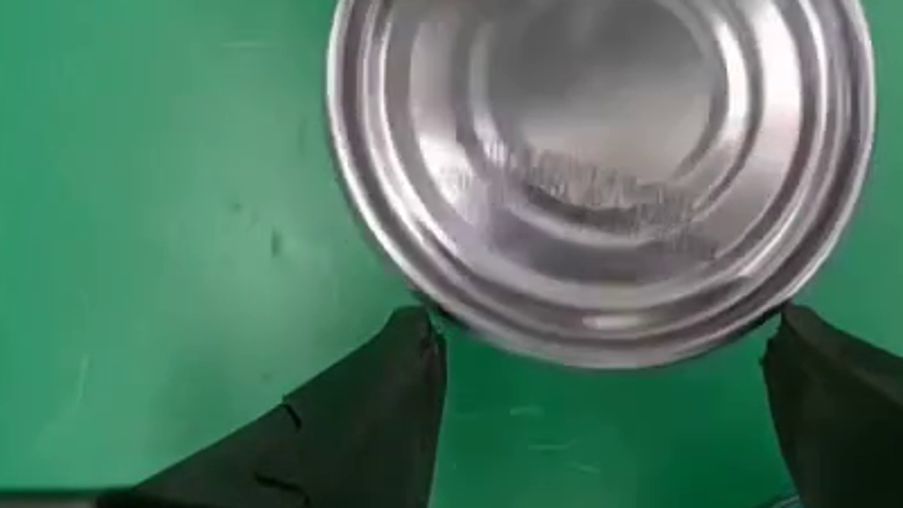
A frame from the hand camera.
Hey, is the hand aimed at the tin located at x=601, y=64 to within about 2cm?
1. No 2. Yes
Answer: 1
